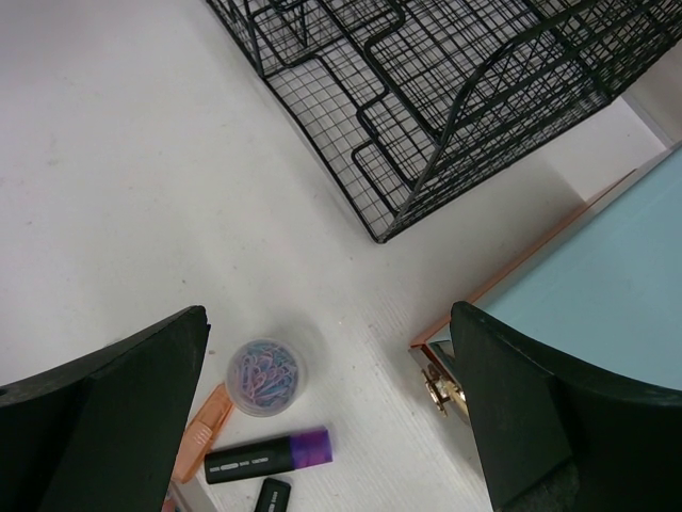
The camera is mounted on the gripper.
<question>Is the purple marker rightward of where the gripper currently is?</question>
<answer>No</answer>
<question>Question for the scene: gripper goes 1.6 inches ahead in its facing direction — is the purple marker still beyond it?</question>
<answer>No</answer>
